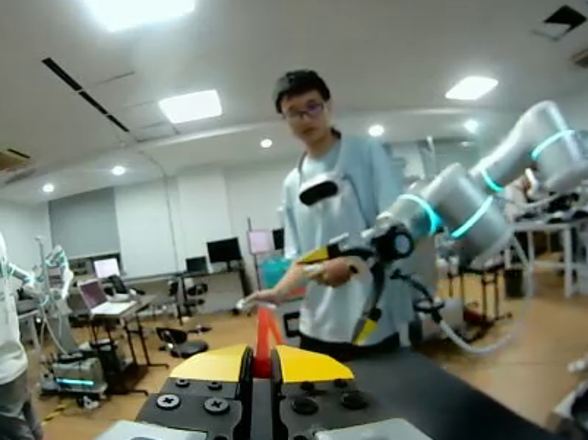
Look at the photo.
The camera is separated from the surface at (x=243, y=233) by 190 in.
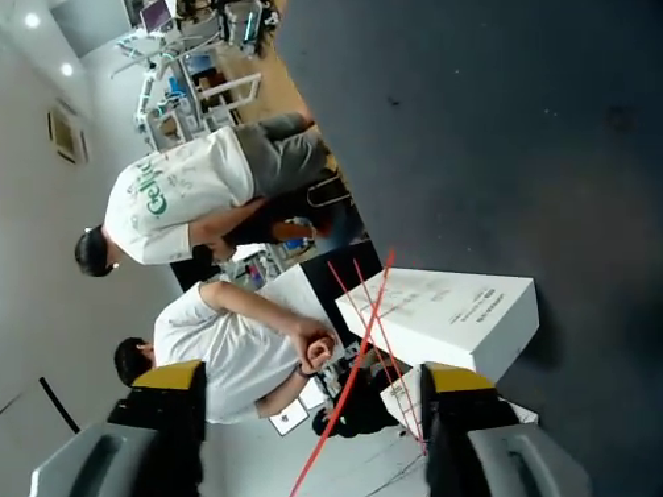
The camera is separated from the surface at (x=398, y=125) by 11 in.
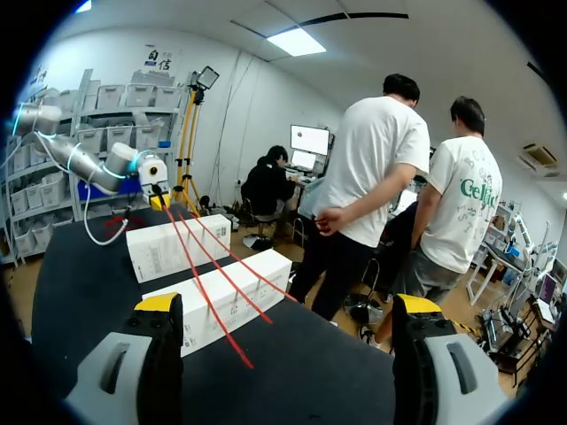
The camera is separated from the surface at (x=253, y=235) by 89 in.
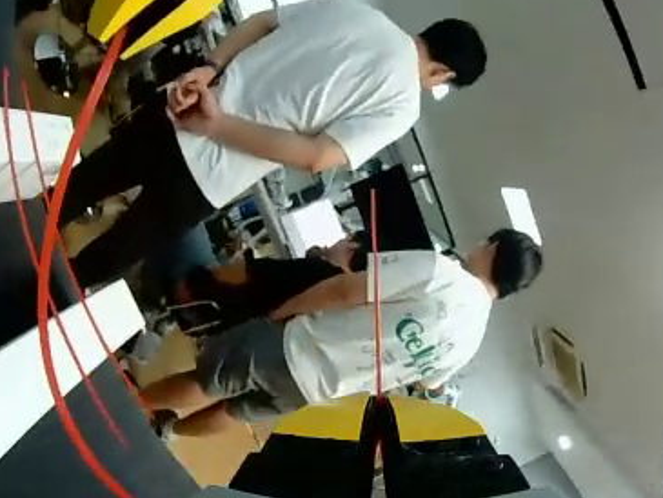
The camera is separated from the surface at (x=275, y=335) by 45 in.
